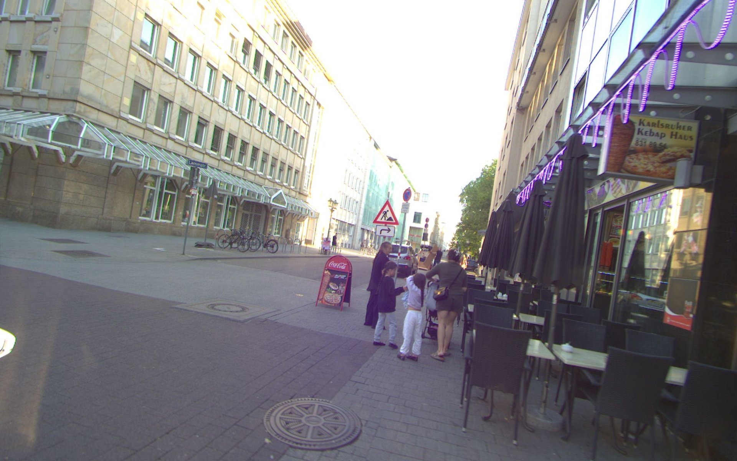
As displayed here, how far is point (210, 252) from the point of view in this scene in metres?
15.7

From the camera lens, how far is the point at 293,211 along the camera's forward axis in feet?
110

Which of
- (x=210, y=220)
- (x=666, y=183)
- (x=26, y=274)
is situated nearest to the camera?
(x=666, y=183)

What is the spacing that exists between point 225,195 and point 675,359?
25073 millimetres

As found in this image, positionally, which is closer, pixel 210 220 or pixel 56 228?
pixel 56 228

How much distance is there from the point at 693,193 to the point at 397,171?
7658cm

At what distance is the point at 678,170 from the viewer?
13.9 ft

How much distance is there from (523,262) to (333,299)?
4.01m

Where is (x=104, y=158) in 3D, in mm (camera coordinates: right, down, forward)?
(-10301, -3065, 14703)

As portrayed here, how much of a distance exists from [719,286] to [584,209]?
171 cm

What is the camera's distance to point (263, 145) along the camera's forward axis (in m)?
28.3

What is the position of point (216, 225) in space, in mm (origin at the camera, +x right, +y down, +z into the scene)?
(-10208, -983, 25156)

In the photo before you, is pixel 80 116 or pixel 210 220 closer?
pixel 80 116

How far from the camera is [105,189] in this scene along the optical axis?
1657 cm

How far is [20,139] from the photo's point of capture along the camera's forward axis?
13366mm

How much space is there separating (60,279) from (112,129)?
11.9 m

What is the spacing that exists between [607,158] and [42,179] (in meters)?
19.2

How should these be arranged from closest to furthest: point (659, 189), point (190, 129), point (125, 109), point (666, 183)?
point (666, 183), point (659, 189), point (125, 109), point (190, 129)

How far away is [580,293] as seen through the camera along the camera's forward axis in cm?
358

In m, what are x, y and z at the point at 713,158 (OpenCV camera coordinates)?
(3.63, -0.84, 4.01)

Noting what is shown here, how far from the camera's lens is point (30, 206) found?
14930mm

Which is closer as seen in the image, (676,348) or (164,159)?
(676,348)

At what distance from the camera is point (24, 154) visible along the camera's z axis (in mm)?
15408
